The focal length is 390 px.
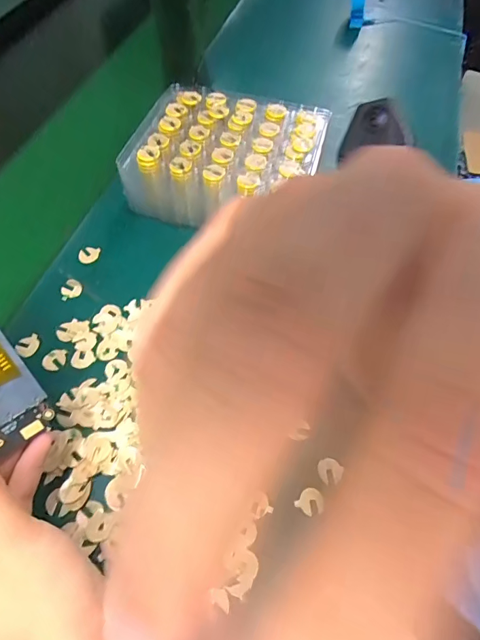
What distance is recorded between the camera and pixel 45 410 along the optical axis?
0.229m

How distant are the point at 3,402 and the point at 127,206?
8.99 inches

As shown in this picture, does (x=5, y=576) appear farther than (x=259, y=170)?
No

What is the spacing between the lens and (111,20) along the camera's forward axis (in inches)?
19.15

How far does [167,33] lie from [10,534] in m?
0.539

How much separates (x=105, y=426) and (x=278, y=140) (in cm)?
29.3

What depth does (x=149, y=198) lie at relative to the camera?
364 mm

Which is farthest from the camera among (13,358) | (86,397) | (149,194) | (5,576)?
(149,194)

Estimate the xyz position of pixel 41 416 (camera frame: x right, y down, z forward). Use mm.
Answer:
(-116, 57, 226)

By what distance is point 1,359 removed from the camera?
0.224m

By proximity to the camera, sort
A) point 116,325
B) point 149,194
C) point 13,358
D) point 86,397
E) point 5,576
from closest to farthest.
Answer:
point 5,576 → point 13,358 → point 86,397 → point 116,325 → point 149,194

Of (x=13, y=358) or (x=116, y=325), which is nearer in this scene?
(x=13, y=358)

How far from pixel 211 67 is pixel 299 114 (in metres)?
0.935

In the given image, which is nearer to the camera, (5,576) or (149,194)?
(5,576)

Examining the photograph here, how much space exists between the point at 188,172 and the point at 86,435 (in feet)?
0.760

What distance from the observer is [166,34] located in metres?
0.476

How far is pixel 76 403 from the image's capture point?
0.953 feet

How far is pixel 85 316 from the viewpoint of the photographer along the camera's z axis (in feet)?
1.100

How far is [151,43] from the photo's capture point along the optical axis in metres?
0.498

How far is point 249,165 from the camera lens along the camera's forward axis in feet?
1.140

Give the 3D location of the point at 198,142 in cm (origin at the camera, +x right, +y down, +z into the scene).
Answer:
(-3.8, -16.6, 36.1)

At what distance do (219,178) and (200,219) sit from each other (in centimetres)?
4.5

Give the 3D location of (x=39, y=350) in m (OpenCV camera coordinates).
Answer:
(-0.163, 0.025, 0.316)
